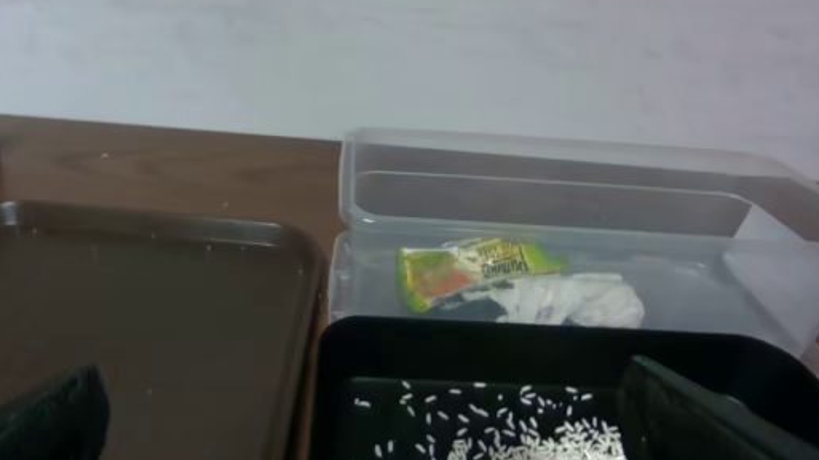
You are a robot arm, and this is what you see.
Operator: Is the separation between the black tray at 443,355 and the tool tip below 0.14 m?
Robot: No.
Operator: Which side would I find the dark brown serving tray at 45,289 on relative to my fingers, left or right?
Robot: Left.
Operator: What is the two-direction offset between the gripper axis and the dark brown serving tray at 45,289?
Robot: Left: 21.7 cm, down: 12.7 cm.
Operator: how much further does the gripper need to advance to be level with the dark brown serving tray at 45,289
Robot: 23.5 cm.
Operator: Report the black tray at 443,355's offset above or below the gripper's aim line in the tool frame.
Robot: Down: 13.4 cm.
